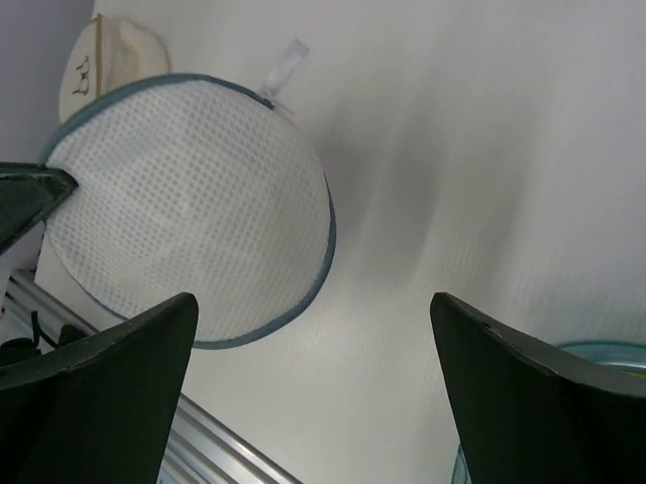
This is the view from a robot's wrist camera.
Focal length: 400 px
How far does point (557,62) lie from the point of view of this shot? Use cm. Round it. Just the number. 29
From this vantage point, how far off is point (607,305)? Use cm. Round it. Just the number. 26
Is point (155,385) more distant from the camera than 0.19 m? No.
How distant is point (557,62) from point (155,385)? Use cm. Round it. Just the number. 33
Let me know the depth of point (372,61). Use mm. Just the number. 359
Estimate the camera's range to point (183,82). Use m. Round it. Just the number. 0.20
